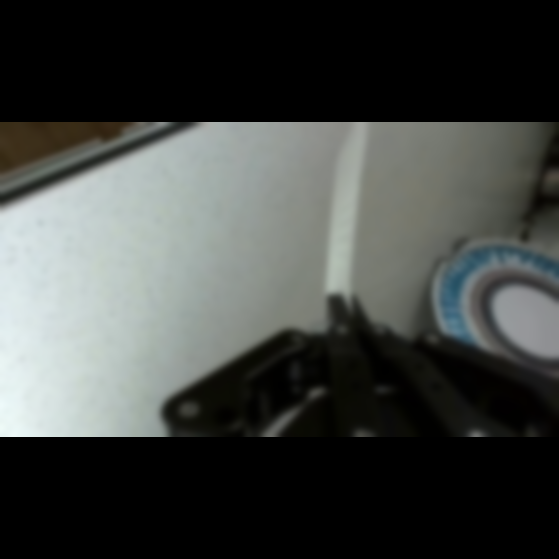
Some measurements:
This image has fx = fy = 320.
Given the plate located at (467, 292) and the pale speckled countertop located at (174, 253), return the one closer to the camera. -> The pale speckled countertop
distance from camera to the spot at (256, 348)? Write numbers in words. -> Eleven centimetres
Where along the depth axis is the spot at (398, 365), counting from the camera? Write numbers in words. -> Ten centimetres
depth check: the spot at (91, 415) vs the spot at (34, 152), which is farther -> The spot at (34, 152)
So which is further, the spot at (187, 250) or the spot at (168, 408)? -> The spot at (187, 250)
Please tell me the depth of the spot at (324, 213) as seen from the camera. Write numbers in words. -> Forty-five centimetres
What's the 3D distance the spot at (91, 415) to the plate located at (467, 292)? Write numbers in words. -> Seventy-one centimetres
